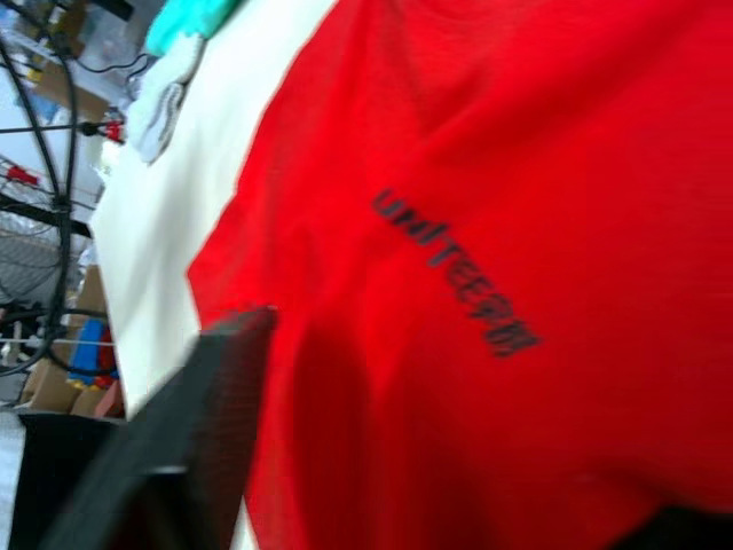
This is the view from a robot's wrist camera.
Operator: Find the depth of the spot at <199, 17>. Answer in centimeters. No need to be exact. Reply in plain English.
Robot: Looking through the camera, the spot at <199, 17> is about 45 cm away.
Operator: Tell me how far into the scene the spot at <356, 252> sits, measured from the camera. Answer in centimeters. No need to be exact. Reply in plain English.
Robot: The spot at <356, 252> appears at a camera distance of 12 cm.
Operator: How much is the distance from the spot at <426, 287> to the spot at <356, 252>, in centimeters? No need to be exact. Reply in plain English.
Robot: The 3D distance between the spot at <426, 287> and the spot at <356, 252> comes to 3 cm.
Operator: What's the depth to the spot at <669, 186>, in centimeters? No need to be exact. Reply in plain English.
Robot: From where the picture was taken, the spot at <669, 186> is about 9 cm away.
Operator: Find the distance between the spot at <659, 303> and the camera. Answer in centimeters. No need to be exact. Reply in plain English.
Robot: The spot at <659, 303> is at a depth of 9 cm.
